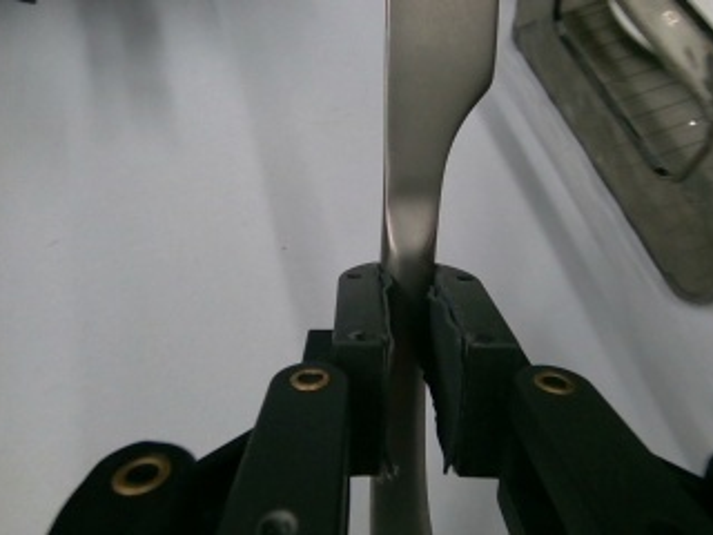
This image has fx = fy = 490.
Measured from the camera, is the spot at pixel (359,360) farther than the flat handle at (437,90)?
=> no
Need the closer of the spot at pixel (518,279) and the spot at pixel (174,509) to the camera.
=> spot at pixel (174,509)
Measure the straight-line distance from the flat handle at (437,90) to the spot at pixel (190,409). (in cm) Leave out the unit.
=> 14.0
